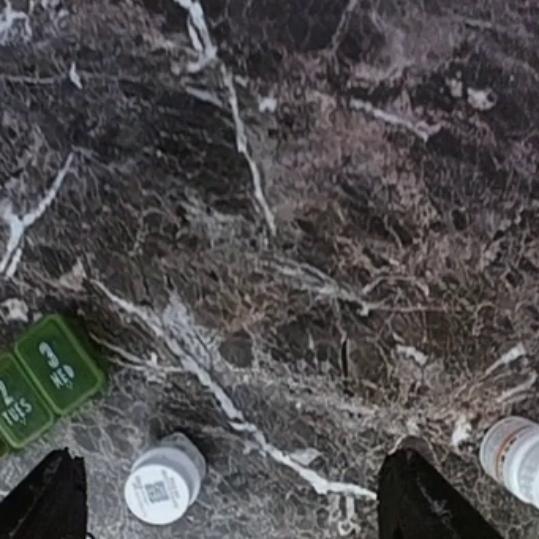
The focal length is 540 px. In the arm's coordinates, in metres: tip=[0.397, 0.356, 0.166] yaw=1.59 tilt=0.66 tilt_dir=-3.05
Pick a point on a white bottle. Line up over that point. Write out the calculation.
White bottle: at (535, 460)
Where the gripper would land: (252, 388)
Offset right in the image ≈ 0.112 m
Offset up in the image ≈ -0.031 m
Image right, in the arm's axes = (cos(yaw), sin(yaw)) = (cos(1.59), sin(1.59)) = (-0.019, 1.000)
Image up, in the arm's axes = (-sin(yaw), cos(yaw)) = (-1.000, -0.019)
Move = offset right × image right + offset up × image up = 0.112 × (-0.019, 1.000) + (-0.031) × (-1.000, -0.019) = (0.029, 0.113) m
Target = tip + move = (0.397, 0.356) + (0.029, 0.113) = (0.426, 0.469) m
Distance to move = √(0.029² + 0.113²) = 0.117 m
Lined up before moving (within 0.02 m)? 0.117 ≥ 0.02, so no
